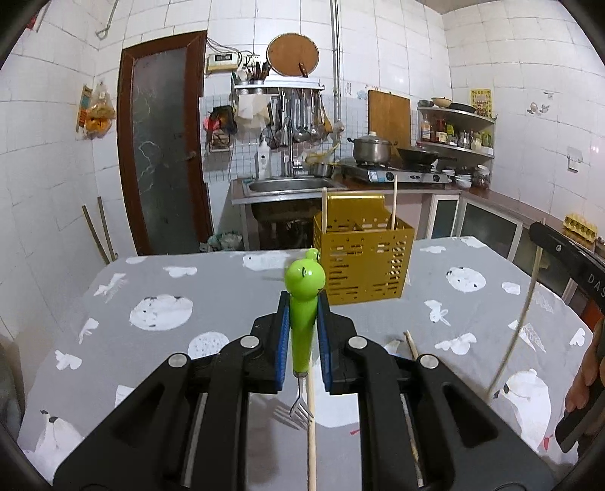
Quick one: depth of the frog fork near (303,302) (m)? 0.098
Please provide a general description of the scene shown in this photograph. The photograph shows a kitchen with white tiled walls, seen from behind a black gripper positioned over a table with a grey patterned covering. The gripper holds a fork with a green, character-shaped handle, and a yellow perforated basket and several thin sticks are also on the table. In the background are a sink, a stove with cookware, hanging utensils and a dark-framed door.
quick q: point (297,163) under 0.9 m from the cam? no
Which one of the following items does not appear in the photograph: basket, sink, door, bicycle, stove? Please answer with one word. Bicycle
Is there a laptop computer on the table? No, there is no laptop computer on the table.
